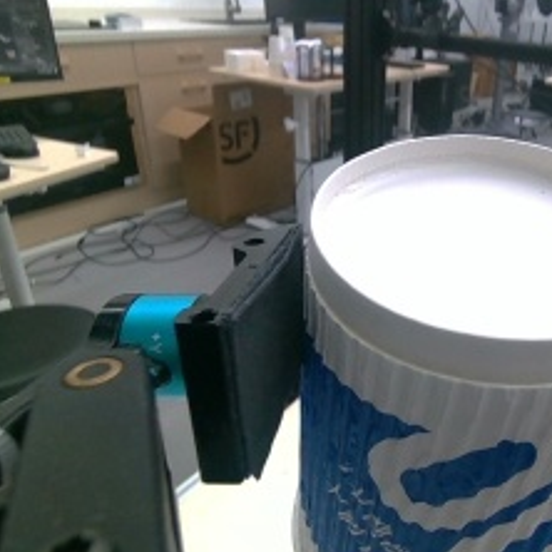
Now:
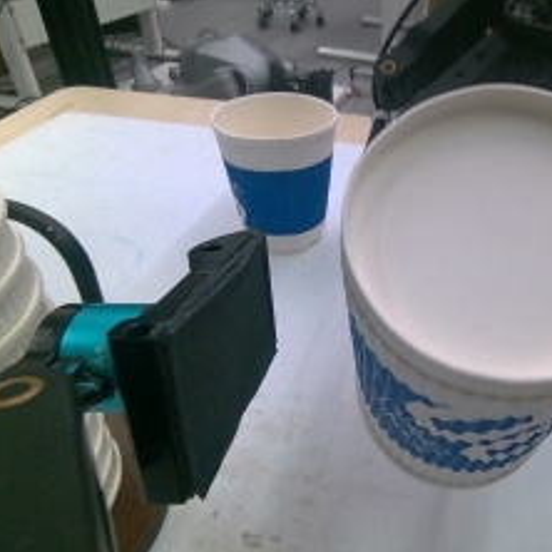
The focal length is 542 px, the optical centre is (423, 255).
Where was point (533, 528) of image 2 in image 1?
out of view
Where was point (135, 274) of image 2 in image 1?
out of view
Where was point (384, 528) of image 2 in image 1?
out of view
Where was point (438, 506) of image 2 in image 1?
out of view
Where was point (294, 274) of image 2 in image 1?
out of view
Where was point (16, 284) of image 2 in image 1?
out of view
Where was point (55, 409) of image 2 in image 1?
on the gripper
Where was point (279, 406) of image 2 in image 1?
out of view
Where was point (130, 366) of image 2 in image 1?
on the gripper
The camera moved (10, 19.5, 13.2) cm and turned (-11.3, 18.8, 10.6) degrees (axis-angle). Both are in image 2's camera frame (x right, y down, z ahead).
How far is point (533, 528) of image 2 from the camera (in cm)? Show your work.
Match in image 1: out of view, so can't triangulate
Depth by eye ≈ 23.7 cm
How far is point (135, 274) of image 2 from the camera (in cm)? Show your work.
Match in image 1: out of view, so can't triangulate
Depth by eye ≈ 35.1 cm
